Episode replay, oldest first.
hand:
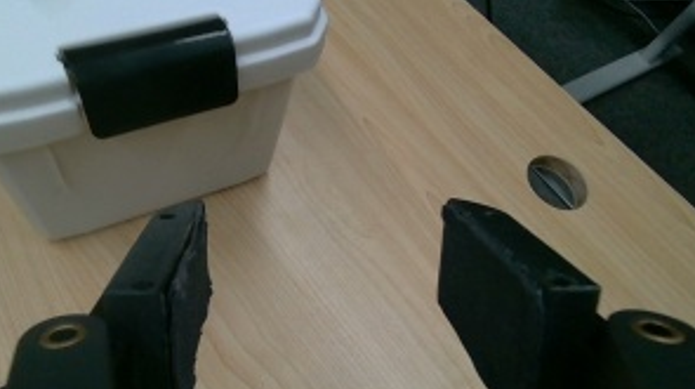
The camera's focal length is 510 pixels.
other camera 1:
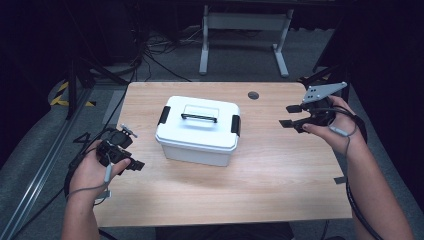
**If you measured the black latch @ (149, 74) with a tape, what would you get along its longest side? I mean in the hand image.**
6.5 cm

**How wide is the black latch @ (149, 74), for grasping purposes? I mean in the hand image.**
3.7 cm

